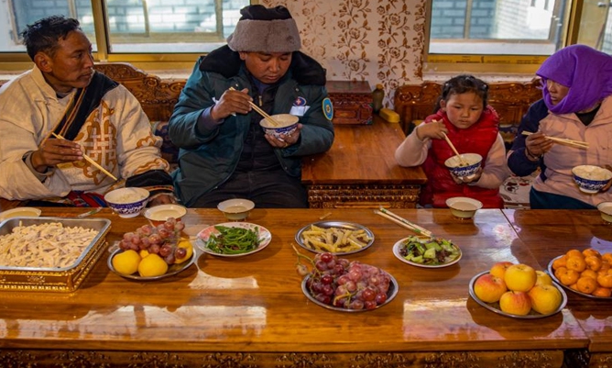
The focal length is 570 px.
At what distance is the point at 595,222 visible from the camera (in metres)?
2.02

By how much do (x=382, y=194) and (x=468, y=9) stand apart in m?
2.13

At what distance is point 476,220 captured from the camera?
80.4 inches

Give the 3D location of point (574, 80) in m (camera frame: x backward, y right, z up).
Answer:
(-2.37, 1.13, 0.44)

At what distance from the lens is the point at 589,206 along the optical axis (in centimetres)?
250

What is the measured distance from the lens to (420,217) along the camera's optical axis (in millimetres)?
2076

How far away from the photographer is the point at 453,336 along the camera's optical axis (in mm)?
1410

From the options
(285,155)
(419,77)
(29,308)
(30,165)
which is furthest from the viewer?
(419,77)

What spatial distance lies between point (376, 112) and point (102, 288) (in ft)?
7.87

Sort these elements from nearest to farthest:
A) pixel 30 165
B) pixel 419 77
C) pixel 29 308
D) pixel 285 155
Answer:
1. pixel 29 308
2. pixel 30 165
3. pixel 285 155
4. pixel 419 77

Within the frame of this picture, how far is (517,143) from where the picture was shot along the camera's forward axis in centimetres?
258

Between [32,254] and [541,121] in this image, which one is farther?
[541,121]

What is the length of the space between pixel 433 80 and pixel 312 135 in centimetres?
156

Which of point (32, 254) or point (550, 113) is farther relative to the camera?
point (550, 113)

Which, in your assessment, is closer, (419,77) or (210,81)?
(210,81)

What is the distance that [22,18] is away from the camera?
13.6 ft

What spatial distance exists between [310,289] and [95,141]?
1367mm

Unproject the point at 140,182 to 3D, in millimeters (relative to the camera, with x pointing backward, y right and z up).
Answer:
(-2455, -700, 8)

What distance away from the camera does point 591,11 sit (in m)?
3.97

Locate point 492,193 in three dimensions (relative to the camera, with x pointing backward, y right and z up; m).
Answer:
(-2.66, 0.88, -0.04)

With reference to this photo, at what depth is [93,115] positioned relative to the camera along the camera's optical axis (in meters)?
2.47

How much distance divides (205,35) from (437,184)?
2220 millimetres

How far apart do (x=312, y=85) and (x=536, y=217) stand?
1219mm
